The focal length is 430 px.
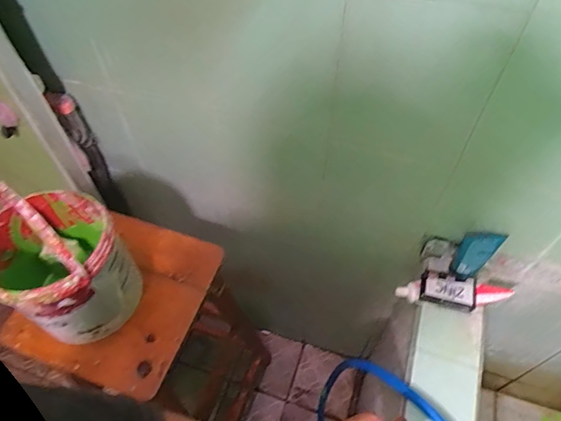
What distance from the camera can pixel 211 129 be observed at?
0.859 metres

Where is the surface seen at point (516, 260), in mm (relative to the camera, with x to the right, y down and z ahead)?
(445, 93, 805)

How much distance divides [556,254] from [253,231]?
684mm

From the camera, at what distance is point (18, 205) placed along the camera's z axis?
56.2cm

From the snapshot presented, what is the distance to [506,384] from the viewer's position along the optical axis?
1.274 metres

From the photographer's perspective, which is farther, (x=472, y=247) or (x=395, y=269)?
(x=395, y=269)

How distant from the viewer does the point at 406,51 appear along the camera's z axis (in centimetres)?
59.1

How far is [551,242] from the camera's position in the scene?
732mm

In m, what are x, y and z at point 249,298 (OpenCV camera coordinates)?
(-0.097, 0.269, 1.317)

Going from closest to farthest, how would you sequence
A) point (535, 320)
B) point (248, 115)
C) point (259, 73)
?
point (259, 73) → point (248, 115) → point (535, 320)

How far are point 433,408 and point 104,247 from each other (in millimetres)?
585

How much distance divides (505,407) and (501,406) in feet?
0.037

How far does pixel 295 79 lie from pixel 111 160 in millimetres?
612

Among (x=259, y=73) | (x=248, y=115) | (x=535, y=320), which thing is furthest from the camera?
(x=535, y=320)

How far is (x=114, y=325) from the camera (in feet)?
2.478

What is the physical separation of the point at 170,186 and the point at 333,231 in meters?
0.432

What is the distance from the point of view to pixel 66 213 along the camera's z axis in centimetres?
76.3

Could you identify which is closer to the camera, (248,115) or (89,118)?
(248,115)

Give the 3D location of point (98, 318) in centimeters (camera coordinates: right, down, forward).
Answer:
(-30.2, 17.9, 71.4)

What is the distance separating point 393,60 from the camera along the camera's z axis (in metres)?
0.611

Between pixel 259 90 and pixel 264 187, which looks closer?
pixel 259 90

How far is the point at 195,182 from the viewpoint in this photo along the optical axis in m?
1.050

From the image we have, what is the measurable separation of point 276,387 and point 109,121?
1084mm
